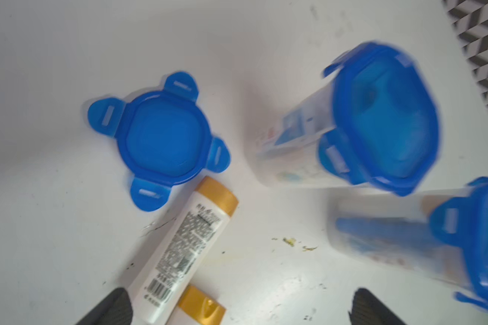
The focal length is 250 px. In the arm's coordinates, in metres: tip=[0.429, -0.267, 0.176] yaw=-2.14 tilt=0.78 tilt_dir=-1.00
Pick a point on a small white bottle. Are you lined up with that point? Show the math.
Small white bottle: at (157, 288)
Spot straight below the gripper: (172, 249)
Offset right in the picture ≈ -0.011 m
Offset up in the picture ≈ -0.027 m
Picture right, in the arm's axes = (cos(yaw), sin(yaw)) = (cos(-2.14), sin(-2.14)) = (-0.539, -0.842)
Picture up, in the arm's axes = (-sin(yaw), cos(yaw)) = (0.842, -0.539)
Move = offset right * picture right + offset up * picture up = -0.011 * (-0.539, -0.842) + (-0.027) * (0.842, -0.539) = (-0.017, 0.024) m
Goal = tip + move = (0.429, -0.267) + (-0.017, 0.024) = (0.412, -0.243) m
Length of the move = sqrt((-0.017)^2 + 0.024^2) = 0.029 m
Lined up (within 0.02 m)? 0.029 >= 0.02, so no
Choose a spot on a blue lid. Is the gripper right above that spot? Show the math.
Blue lid: at (159, 129)
Spot straight below the gripper: (172, 249)
Offset right in the picture ≈ -0.014 m
Offset up in the picture ≈ 0.102 m
Picture right, in the arm's axes = (cos(yaw), sin(yaw)) = (cos(-2.14), sin(-2.14)) = (-0.539, -0.842)
Picture up, in the arm's axes = (-sin(yaw), cos(yaw)) = (0.842, -0.539)
Move = offset right * picture right + offset up * picture up = -0.014 * (-0.539, -0.842) + 0.102 * (0.842, -0.539) = (0.093, -0.043) m
Goal = tip + move = (0.429, -0.267) + (0.093, -0.043) = (0.522, -0.310) m
Length of the move = sqrt(0.093^2 + (-0.043)^2) = 0.102 m
Lined up (within 0.02 m)? 0.102 >= 0.02, so no
